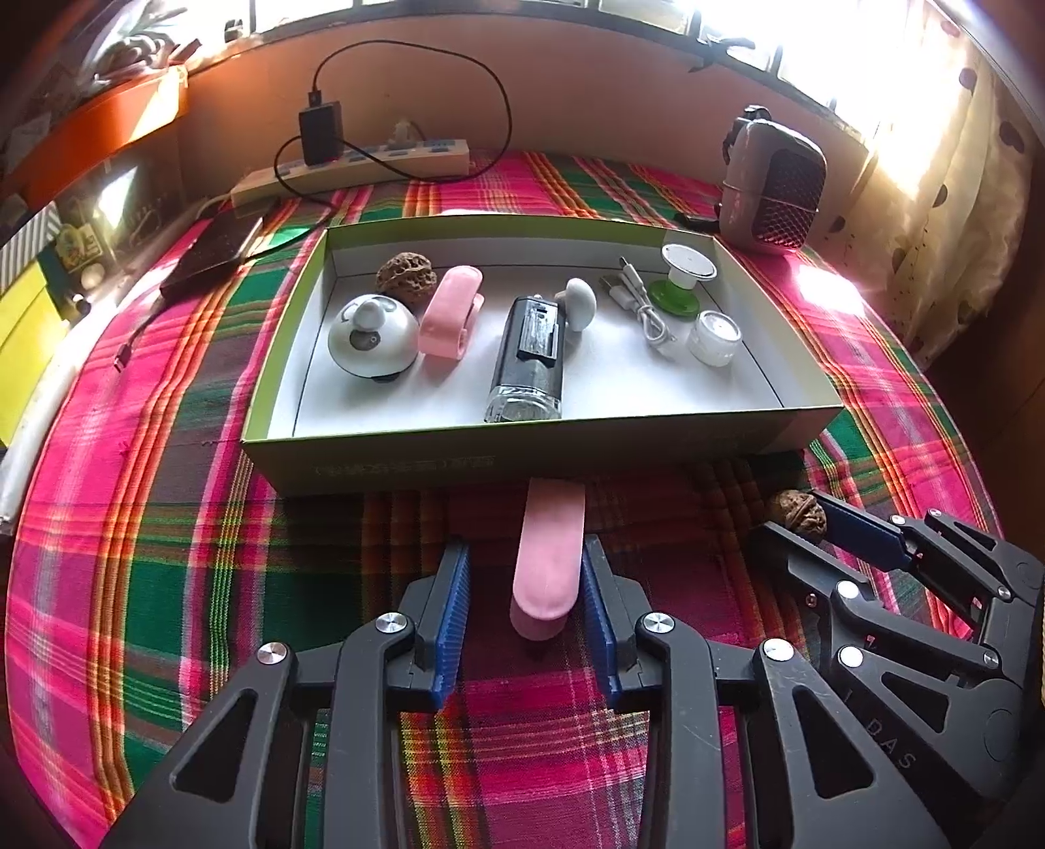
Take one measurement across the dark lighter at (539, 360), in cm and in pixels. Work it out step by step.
Actual span ≈ 2.5 cm
Endpoints: (498, 358), (562, 362)
Apparent span = sqrt((562 - 498)^2 + (362 - 358)^2) = 64 px
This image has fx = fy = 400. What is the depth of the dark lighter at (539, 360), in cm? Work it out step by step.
Distance = focal length * actual span / apparent span = 400 * 2.5 / 64 = 15.6 cm
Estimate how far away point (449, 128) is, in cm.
37.8
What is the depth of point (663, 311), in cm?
21.6
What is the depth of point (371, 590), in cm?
11.8
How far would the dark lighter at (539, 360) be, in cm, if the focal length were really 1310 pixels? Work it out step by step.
Distance = focal length * actual span / apparent span = 1310 * 2.5 / 64 = 51.2 cm
